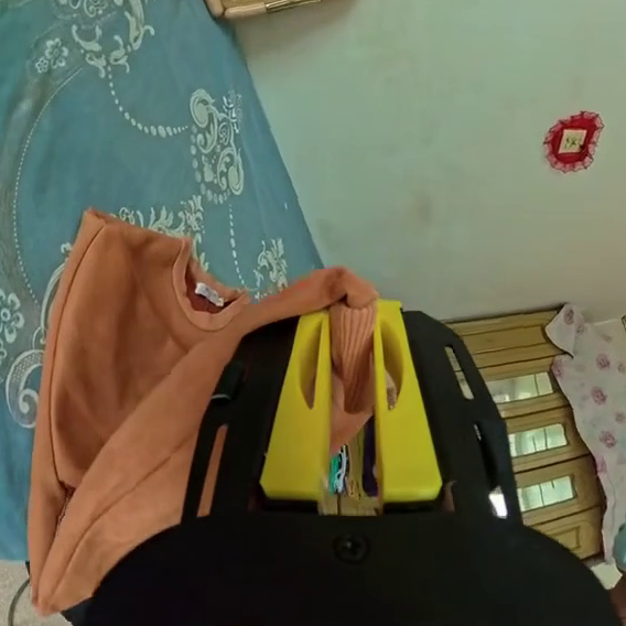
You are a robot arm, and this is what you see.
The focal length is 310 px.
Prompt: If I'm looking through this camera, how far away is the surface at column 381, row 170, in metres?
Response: ~1.143 m

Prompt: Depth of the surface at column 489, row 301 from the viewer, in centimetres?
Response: ~201.4 cm

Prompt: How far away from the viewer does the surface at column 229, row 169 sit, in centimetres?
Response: ~69.6 cm

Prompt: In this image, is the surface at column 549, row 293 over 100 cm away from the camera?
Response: yes

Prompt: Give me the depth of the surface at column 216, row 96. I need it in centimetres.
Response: ~61.5 cm

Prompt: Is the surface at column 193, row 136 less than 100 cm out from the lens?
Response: yes

